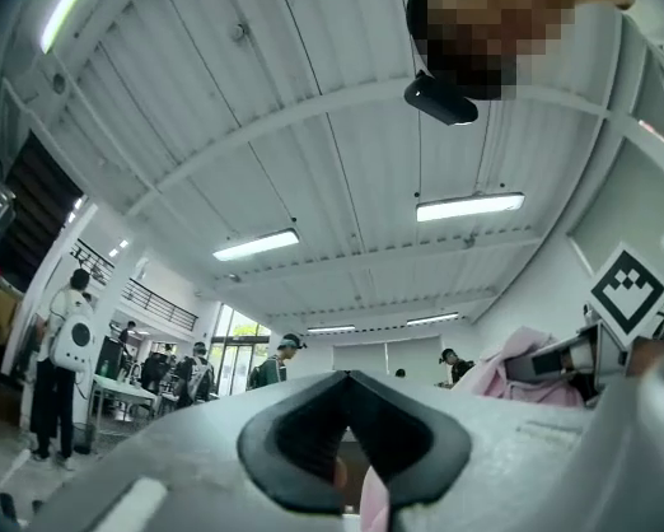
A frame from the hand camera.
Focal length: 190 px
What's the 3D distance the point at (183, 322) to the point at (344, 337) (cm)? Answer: The distance of the point at (183, 322) from the point at (344, 337) is about 498 centimeters.
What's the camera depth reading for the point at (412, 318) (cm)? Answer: From the viewpoint of this photo, the point at (412, 318) is 414 centimeters away.
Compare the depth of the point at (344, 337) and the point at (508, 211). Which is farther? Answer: In terms of distance to the camera, between the point at (344, 337) and the point at (508, 211) the larger belongs to the point at (344, 337).
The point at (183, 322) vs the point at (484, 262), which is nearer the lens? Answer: Between the point at (183, 322) and the point at (484, 262), the one more in the foreground is the point at (484, 262).
